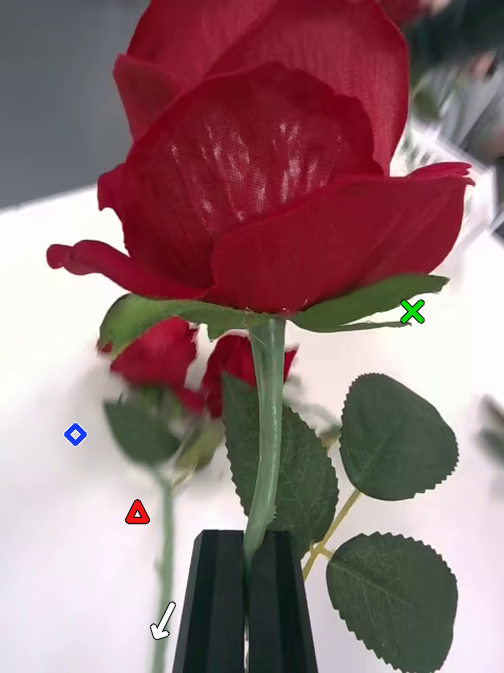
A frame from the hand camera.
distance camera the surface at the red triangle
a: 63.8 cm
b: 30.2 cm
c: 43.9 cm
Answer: b
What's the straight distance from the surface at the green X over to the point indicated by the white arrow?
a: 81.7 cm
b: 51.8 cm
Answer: b
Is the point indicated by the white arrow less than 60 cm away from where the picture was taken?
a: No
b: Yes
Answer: b
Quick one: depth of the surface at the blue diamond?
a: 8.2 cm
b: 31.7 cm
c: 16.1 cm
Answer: b
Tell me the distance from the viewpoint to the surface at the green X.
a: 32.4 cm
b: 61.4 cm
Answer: b
